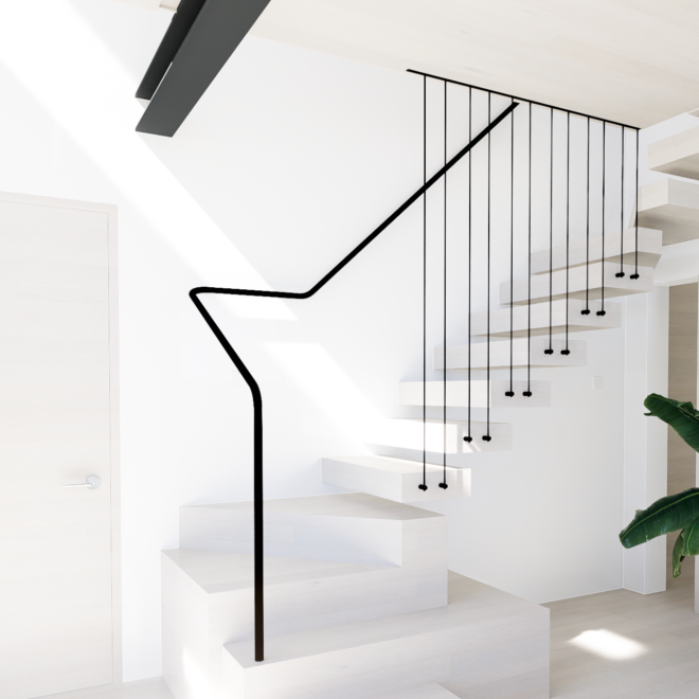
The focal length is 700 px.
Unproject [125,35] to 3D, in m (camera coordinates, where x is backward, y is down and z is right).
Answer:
(-3.23, -1.35, -0.96)

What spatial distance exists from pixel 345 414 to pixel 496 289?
3.84 ft

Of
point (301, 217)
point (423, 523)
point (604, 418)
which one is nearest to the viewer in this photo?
point (423, 523)

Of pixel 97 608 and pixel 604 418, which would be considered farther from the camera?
pixel 604 418

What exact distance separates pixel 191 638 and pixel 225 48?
6.99 feet

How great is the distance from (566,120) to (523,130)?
1.27 feet

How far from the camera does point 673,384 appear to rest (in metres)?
4.79

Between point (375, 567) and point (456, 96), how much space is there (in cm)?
258

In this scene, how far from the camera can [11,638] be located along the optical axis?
2873mm

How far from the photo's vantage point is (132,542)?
3115 millimetres

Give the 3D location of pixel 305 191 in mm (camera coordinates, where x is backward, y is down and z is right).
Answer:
(-3551, -771, -210)

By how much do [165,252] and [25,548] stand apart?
55.4 inches

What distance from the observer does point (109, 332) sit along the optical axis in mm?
3149

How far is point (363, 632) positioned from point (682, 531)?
4.46 feet

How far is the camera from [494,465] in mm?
3897

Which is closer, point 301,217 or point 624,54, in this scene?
point 624,54

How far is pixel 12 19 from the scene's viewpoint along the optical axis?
304 centimetres

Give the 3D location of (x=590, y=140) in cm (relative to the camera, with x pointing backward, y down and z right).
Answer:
(-438, -129, 150)

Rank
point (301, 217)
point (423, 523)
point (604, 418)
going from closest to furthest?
point (423, 523) < point (301, 217) < point (604, 418)

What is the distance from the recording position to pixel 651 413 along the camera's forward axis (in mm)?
2863

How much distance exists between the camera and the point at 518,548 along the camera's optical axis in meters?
3.94

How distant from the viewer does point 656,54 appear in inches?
110

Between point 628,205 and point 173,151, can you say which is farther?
point 628,205
